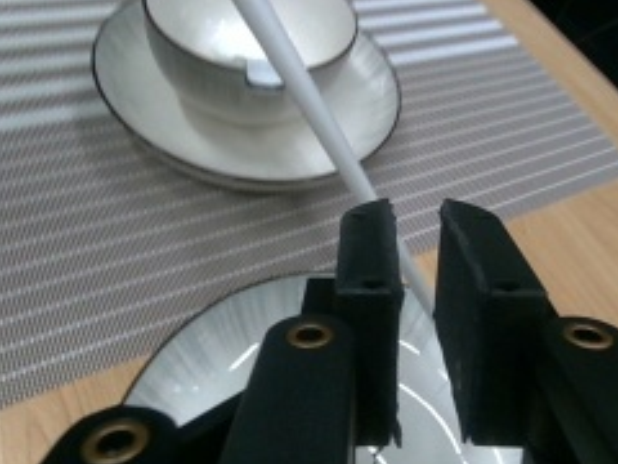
Point (482, 282) — depth (m)?
Answer: Around 0.076 m
In this photo, does point (68, 32) lie less than 0.19 m from the point the shot was taken from? (Y/N)
Answer: N
Compare the depth of point (490, 387) and point (24, 369). Which is farther?
Answer: Point (24, 369)
Between point (433, 460) and point (186, 302), which is at greater depth?
Answer: Point (186, 302)
Please report the distance between the lens and point (570, 94). In m, please.
Answer: Around 0.441 m
Find the distance between point (490, 387) and point (570, 94). In m, please.
Answer: Around 0.432 m
Please give distance of point (482, 282) from point (186, 302). In m, please.
Answer: Around 0.218 m
